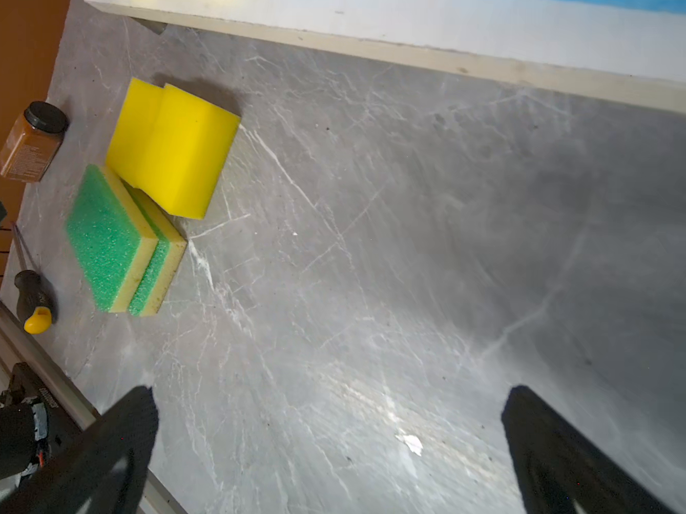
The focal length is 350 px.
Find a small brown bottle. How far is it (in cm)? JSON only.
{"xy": [33, 143], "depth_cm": 45.1}
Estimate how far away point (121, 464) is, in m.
0.08
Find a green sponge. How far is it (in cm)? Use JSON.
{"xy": [111, 235], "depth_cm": 27.7}
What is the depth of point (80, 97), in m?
0.46
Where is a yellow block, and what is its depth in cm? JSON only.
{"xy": [173, 134], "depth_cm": 27.2}
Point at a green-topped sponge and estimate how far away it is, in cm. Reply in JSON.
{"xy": [169, 250], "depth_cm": 28.1}
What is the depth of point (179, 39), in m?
0.35
